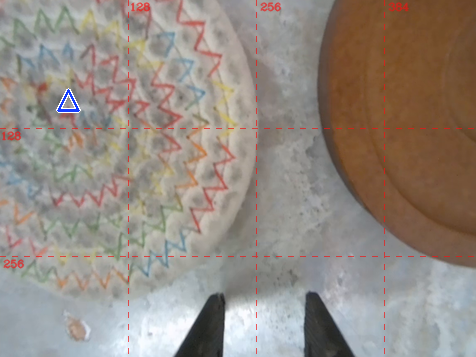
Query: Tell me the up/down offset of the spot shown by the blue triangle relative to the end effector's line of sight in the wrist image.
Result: Up: 6.3 centimeters.
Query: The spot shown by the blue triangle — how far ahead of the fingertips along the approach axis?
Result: 1.4 centimeters.
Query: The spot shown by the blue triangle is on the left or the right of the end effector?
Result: Left.
